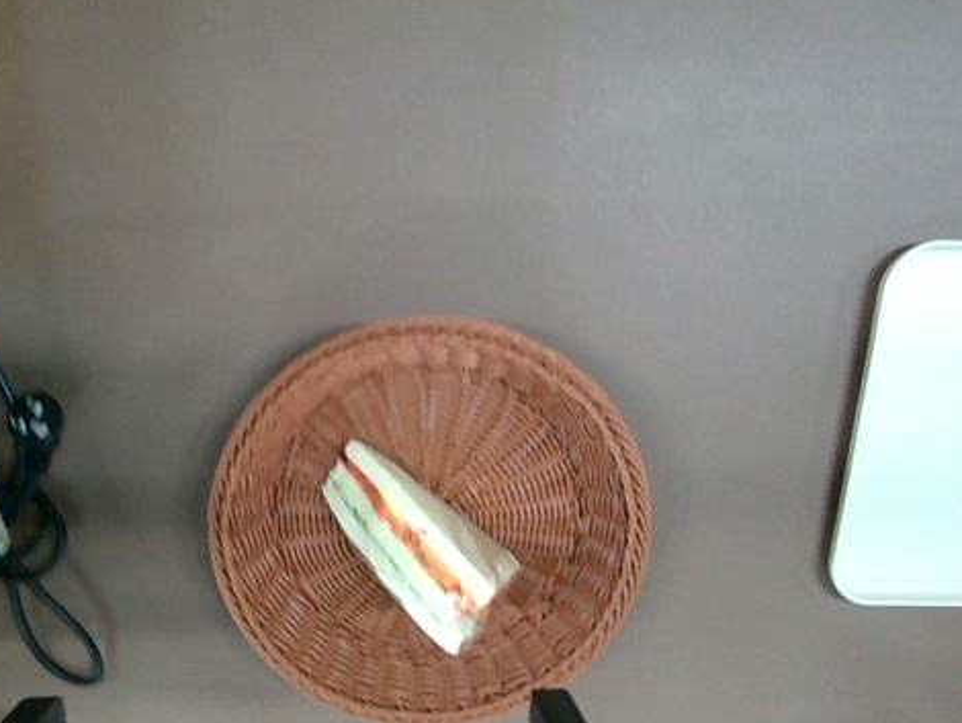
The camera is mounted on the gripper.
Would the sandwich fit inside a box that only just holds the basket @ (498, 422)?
Yes
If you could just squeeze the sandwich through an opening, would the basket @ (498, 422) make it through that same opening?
No
